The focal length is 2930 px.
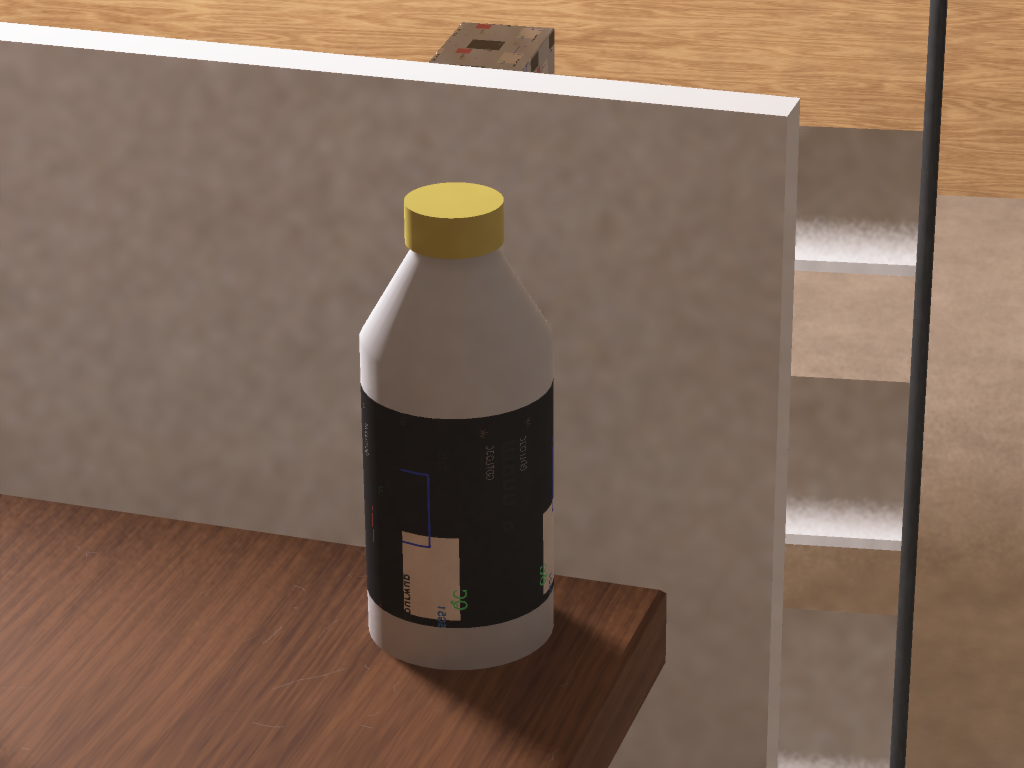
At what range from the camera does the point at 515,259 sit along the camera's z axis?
3.474 feet

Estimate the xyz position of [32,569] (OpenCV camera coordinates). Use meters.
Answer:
(-0.159, 0.062, 0.976)

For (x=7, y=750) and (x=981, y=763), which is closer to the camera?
(x=7, y=750)

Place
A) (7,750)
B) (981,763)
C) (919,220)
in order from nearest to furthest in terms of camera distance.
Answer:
(7,750), (919,220), (981,763)

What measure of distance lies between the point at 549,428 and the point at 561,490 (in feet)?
0.630

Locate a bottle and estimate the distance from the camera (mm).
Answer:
[458, 444], 881 mm

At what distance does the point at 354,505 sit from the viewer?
1123 millimetres

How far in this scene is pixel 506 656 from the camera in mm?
915

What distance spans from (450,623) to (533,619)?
28 mm

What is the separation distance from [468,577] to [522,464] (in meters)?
0.039

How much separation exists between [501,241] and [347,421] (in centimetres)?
24.3

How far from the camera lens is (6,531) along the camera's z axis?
1.001 meters

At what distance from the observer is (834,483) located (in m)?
1.954

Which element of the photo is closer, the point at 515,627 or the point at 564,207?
the point at 515,627

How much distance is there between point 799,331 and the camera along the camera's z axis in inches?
124.07

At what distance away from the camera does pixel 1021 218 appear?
3.447 metres

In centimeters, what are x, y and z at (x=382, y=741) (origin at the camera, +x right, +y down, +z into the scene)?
(-3.9, 10.7, 87.5)

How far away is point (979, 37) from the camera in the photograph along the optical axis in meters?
3.431
